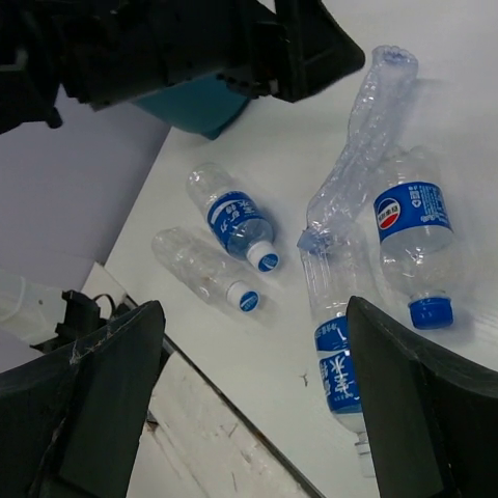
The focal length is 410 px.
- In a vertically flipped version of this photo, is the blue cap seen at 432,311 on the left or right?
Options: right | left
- right
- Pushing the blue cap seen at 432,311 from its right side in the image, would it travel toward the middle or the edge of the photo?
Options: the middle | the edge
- the middle
